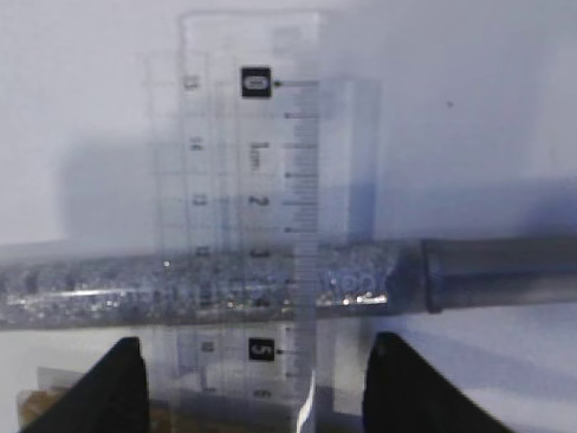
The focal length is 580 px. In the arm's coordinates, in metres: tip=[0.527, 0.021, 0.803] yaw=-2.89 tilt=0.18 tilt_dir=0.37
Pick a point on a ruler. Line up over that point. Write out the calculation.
Ruler: pixel (246, 205)
Going straight down, the gripper lands at: (252, 348)
Gap right in the picture ≈ -0.002 m
Gap up in the picture ≈ 0.031 m
Picture right, in the arm's axes = (cos(yaw), sin(yaw)) = (cos(-2.89), sin(-2.89)) = (-0.969, -0.249)
Picture up, in the arm's axes = (-sin(yaw), cos(yaw)) = (0.249, -0.969)
Move = gap right × picture right + gap up × picture up = -0.002 × (-0.969, -0.249) + 0.031 × (0.249, -0.969) = (0.010, -0.030) m
Target = tip + move = (0.527, 0.021) + (0.010, -0.030) = (0.537, -0.009) m
Length of the move = √(0.010² + (-0.030)²) = 0.032 m
Lined up already (within 0.02 m)? 0.032 ≥ 0.02, so no
